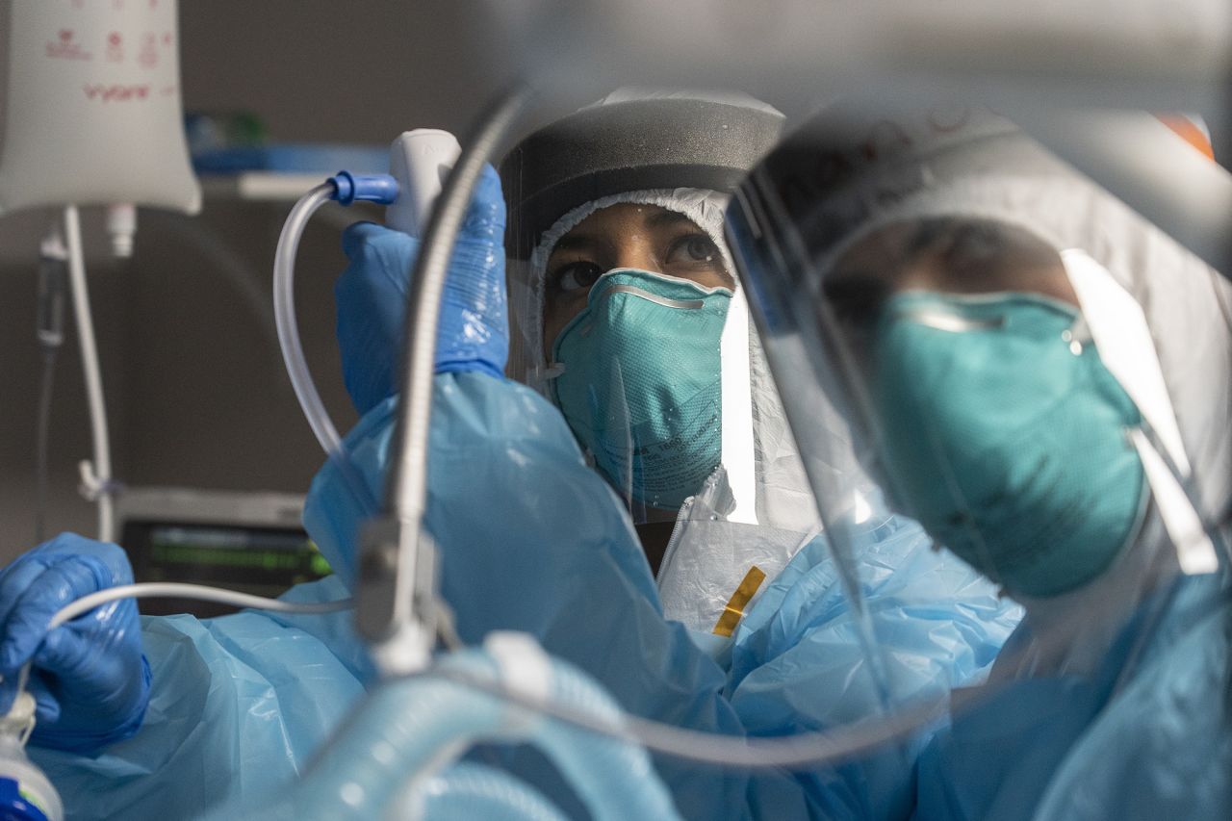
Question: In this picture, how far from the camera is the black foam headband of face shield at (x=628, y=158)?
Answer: Roughly 105.9 cm from the viewpoint.

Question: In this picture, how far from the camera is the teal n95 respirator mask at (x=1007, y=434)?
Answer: Roughly 66.2 cm from the viewpoint.

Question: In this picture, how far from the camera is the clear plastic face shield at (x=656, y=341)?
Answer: Roughly 101.1 cm from the viewpoint.

